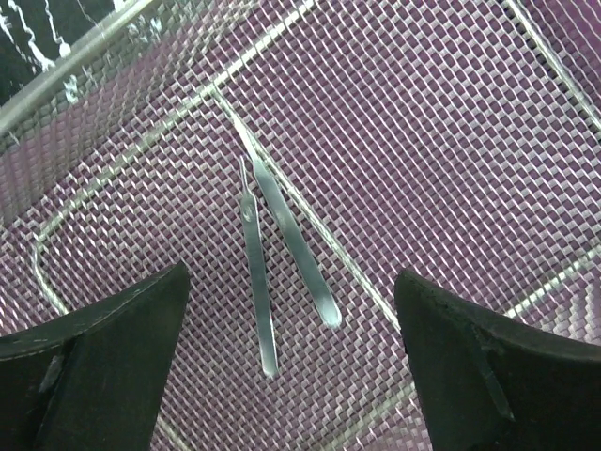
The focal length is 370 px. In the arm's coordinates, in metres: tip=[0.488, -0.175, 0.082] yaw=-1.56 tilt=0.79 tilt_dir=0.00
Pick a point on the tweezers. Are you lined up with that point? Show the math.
Tweezers: at (317, 287)
Where the gripper would land if it went straight down: (290, 252)
Gap right in the picture ≈ 0.016 m
Gap up in the picture ≈ -0.019 m
Picture right, in the arm's axes = (cos(yaw), sin(yaw)) = (cos(-1.56), sin(-1.56)) = (0.011, -1.000)
Picture up, in the arm's axes = (-sin(yaw), cos(yaw)) = (1.000, 0.011)
Move = gap right × picture right + gap up × picture up = 0.016 × (0.011, -1.000) + (-0.019) × (1.000, 0.011) = (-0.019, -0.016) m
New position = tip + move = (0.488, -0.175) + (-0.019, -0.016) = (0.469, -0.191) m
Length of the move = √((-0.019)² + (-0.016)²) = 0.025 m
Lined up (within 0.02 m)? 0.025 ≥ 0.02, so no
